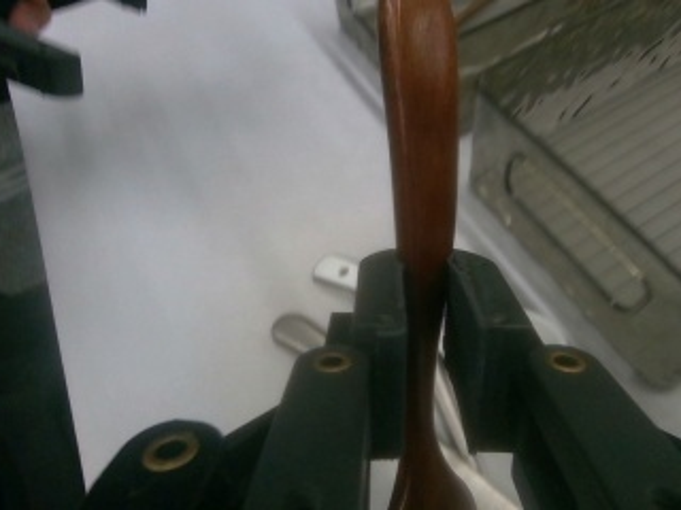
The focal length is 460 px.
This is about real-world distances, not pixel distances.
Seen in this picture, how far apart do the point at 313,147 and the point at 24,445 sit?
0.280 metres

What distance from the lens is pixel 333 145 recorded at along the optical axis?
30.3 centimetres

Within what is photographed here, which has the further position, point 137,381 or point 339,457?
point 137,381

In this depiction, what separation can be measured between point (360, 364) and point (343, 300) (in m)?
0.182

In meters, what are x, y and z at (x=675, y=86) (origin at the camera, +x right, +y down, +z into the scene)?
(0.215, -0.109, 0.277)

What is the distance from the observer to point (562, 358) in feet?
0.216

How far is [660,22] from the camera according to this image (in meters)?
0.247

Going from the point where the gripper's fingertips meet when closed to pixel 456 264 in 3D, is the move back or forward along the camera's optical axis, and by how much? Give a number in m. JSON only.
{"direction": "back", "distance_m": 0.023}

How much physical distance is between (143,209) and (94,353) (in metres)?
0.093

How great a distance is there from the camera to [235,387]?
0.777 ft

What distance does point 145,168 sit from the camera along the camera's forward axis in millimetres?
320

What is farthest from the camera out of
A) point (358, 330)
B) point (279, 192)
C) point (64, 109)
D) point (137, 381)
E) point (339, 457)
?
point (64, 109)

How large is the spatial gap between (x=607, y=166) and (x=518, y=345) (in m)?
0.239

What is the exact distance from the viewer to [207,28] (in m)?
0.384

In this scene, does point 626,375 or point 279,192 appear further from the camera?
point 279,192

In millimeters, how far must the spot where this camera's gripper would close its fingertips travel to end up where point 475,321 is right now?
40

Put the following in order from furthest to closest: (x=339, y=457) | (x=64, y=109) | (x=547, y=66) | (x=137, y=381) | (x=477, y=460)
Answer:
(x=64, y=109) > (x=137, y=381) > (x=547, y=66) > (x=477, y=460) > (x=339, y=457)

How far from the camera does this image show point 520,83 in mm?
226

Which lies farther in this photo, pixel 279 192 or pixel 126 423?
pixel 279 192

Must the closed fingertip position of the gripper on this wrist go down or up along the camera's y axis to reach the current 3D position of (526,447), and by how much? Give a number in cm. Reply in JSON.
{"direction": "down", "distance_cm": 2.2}

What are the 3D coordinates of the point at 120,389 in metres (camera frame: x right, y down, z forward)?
(-0.112, 0.069, 0.247)

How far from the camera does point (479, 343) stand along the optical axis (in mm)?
69

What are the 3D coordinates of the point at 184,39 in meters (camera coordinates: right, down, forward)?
(-0.124, -0.173, 0.382)

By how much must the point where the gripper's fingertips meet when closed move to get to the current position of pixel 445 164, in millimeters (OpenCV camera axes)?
(0, -23, -28)

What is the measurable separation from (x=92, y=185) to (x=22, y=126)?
0.093m

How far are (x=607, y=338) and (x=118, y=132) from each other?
0.337 m

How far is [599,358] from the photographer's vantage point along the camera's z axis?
0.689 feet
